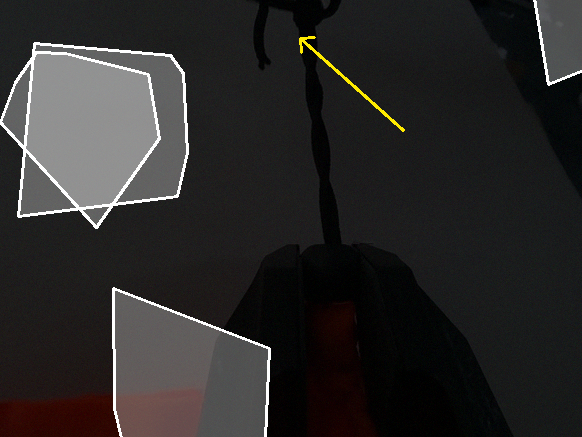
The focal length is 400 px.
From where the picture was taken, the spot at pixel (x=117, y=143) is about 13 cm away.
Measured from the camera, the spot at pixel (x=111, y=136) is 13 cm away.
